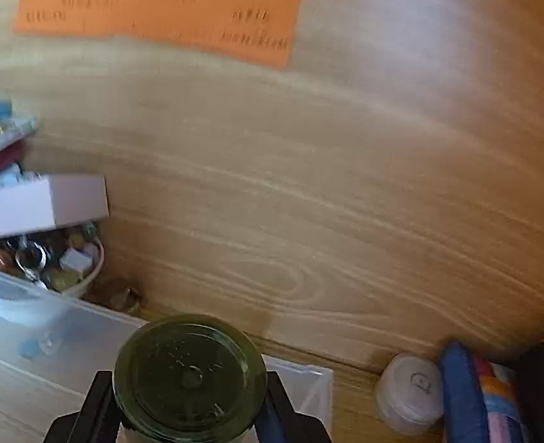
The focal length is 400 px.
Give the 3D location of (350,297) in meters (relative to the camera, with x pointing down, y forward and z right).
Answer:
(0.057, 0.301, 0.062)

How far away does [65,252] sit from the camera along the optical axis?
0.830 ft

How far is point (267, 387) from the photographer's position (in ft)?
0.320

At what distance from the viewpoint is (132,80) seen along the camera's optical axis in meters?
0.250

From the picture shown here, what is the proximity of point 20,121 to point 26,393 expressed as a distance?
203mm

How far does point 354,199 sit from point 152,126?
147 mm

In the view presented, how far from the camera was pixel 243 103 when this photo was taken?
0.824 feet

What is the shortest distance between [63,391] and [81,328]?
2.20 inches

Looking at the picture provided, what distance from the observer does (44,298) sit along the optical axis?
0.659 ft

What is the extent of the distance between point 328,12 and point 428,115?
88mm

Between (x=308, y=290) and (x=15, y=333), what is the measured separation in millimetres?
226

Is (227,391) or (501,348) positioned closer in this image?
(227,391)

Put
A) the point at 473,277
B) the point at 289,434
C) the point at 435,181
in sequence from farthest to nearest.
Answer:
the point at 473,277 > the point at 435,181 > the point at 289,434

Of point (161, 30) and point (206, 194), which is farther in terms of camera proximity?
point (206, 194)

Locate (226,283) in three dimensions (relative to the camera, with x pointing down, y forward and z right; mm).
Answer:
(49, 308, -35)

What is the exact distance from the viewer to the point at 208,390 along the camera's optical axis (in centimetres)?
9.1

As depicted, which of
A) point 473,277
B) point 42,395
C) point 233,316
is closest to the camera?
point 42,395

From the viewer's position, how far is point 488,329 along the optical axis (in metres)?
0.293

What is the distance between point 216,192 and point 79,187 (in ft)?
0.315

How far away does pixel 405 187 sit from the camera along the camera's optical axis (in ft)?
0.855

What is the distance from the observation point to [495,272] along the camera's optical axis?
10.75 inches

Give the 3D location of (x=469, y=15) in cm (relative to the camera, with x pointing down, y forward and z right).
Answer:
(-13.3, 20.5, 13.1)

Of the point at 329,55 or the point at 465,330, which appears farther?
the point at 465,330
